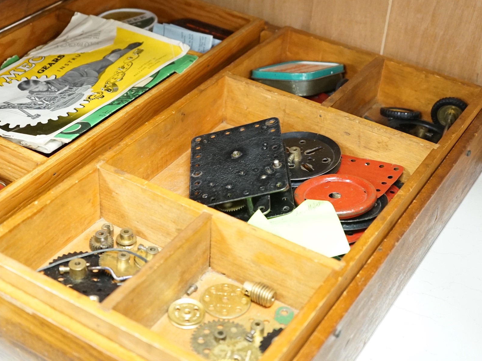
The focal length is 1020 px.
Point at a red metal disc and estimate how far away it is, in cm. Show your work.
Location: (339, 193)
Endpoints: (296, 187), (376, 199)
Apparent size = sqrt((376 - 296)^2 + (199 - 187)^2) = 81 px
Physical size: about 7.4 cm
Distance from the camera = focal length * physical size / apparent size = 1020 * 7.4 / 81 = 93.2 cm
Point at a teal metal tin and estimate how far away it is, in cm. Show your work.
Location: (298, 70)
Endpoints: (251, 73), (344, 68)
Apparent size = sqrt((344 - 251)^2 + (73 - 68)^2) = 93 px
Physical size: about 10.0 cm
Distance from the camera = focal length * physical size / apparent size = 1020 * 10.0 / 93 = 109.7 cm
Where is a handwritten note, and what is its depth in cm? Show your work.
Location: (308, 227)
Endpoints: (250, 217), (345, 236)
Apparent size = sqrt((345 - 250)^2 + (236 - 217)^2) = 97 px
Physical size: about 8.5 cm
Distance from the camera = focal length * physical size / apparent size = 1020 * 8.5 / 97 = 89.4 cm
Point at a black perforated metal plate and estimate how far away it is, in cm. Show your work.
Location: (238, 163)
Endpoints: (189, 181), (283, 147)
Apparent size = sqrt((283 - 189)^2 + (181 - 147)^2) = 100 px
Physical size: about 9.2 cm
Distance from the camera = focal length * physical size / apparent size = 1020 * 9.2 / 100 = 93.8 cm
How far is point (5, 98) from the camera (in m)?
1.039
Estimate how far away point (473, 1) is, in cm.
104.2
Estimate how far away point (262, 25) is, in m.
1.169
